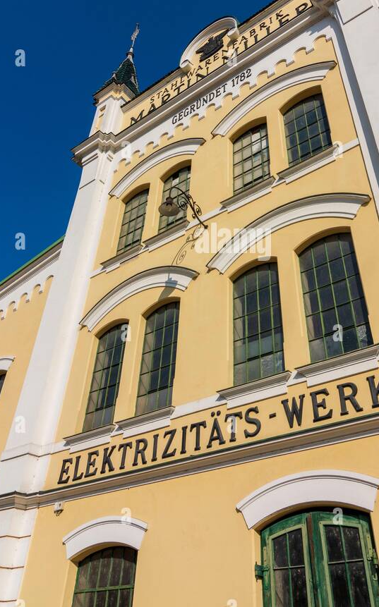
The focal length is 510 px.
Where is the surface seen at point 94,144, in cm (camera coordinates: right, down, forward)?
(-256, -437, 1385)

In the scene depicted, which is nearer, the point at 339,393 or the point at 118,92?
the point at 339,393

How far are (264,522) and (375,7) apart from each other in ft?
28.6

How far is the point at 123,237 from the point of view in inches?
464

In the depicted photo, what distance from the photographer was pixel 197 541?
6448mm

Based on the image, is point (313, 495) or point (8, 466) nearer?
point (313, 495)

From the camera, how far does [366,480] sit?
5.33 metres

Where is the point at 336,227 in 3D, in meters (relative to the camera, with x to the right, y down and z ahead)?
(2.17, -1.13, 7.28)

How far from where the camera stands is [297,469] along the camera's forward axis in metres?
5.97

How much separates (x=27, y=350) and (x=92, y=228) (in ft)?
10.6

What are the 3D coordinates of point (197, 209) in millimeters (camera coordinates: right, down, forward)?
(157, -1870, 9885)

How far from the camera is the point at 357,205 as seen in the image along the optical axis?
714 centimetres

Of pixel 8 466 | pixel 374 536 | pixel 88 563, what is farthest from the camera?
pixel 8 466

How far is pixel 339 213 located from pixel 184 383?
3491mm

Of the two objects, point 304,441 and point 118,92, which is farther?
point 118,92

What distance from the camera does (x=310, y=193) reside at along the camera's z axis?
26.1 feet

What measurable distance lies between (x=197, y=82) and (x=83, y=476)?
368 inches

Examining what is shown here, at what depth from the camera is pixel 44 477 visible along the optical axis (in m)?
9.11

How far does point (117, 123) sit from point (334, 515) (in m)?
12.3

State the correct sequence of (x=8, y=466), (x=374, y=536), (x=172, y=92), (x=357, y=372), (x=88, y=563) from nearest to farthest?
(x=374, y=536) < (x=357, y=372) < (x=88, y=563) < (x=8, y=466) < (x=172, y=92)

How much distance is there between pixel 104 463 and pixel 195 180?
580 cm

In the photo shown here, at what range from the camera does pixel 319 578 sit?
5.35 meters

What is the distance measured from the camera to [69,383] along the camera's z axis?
10.0m
